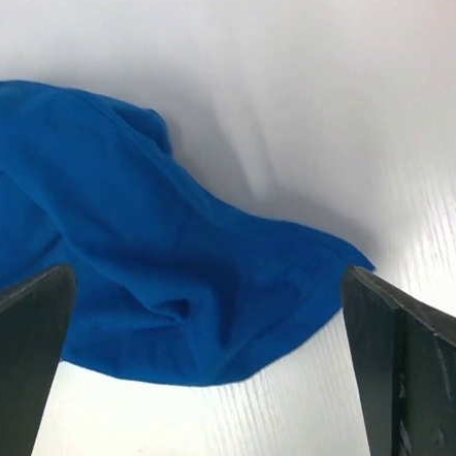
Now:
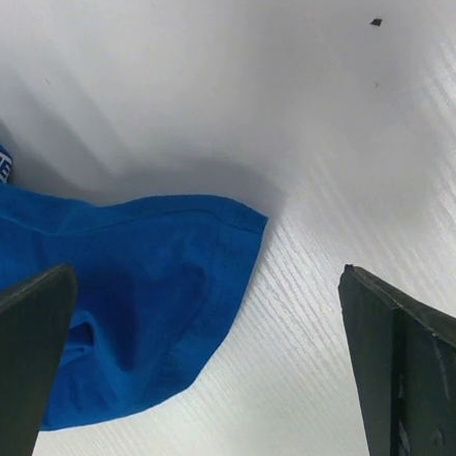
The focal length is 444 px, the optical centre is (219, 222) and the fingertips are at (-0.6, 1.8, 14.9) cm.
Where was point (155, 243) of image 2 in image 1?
[272, 257]
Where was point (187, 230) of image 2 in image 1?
[303, 256]
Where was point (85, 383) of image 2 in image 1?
[164, 348]
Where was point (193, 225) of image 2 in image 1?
[311, 254]
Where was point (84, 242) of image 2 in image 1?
[221, 237]
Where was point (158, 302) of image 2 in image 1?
[254, 303]
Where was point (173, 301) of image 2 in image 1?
[269, 306]
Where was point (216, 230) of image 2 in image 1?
[331, 264]
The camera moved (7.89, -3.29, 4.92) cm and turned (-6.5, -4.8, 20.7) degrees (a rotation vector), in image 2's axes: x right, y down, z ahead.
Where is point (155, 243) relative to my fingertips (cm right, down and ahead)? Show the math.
Same point in image 1: (272, 257)
Lens distortion: small
Corrected for the turn = (272, 257) rotated by (6.5, 4.8, -20.7) degrees = (309, 180)
Shift in x = 309 - 155 = 154 px
Pixels from centre = 309 - 219 = 90 px
Depth = (focal length * move right - pixels from centre * move ahead) / shift = (444 * 7.89 - 90 * 4.92) / 154 = (3503.16 - 442.8) / 154 = 3060.36 / 154 = 19.9 cm
Right of the camera = (x - centre x) * depth / focal length = (155 - 219) * 19.9 / 444 = -2.9 cm
Down from the camera = (y - centre y) * depth / focal length = (243 - 222) * 19.9 / 444 = 0.9 cm
Offset = (right, down, depth) - fingertips = (-2.9, 0.9, 19.9) - (-0.6, 1.8, 14.9) = (-2.3, -0.9, 5.0) cm
Would closing now pinch that exact spot? no
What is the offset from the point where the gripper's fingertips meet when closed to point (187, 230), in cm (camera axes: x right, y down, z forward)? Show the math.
Same point in image 1: (303, 256)
Lens distortion: small
Corrected for the turn = (303, 256) rotated by (6.5, 4.8, -20.7) degrees = (339, 167)
Shift in x = 339 - 187 = 152 px
Pixels from centre = 339 - 219 = 120 px
Depth = (focal length * move right - pixels from centre * move ahead) / shift = (444 * 7.89 - 120 * 4.92) / 152 = (3503.16 - 590.4) / 152 = 2912.76 / 152 = 19.2 cm
Right of the camera = (x - centre x) * depth / focal length = (187 - 219) * 19.2 / 444 = -1.4 cm
Down from the camera = (y - centre y) * depth / focal length = (230 - 222) * 19.2 / 444 = 0.3 cm
Offset = (right, down, depth) - fingertips = (-1.4, 0.3, 19.2) - (-0.6, 1.8, 14.9) = (-0.8, -1.5, 4.3) cm
Would closing now pinch that exact spot? no
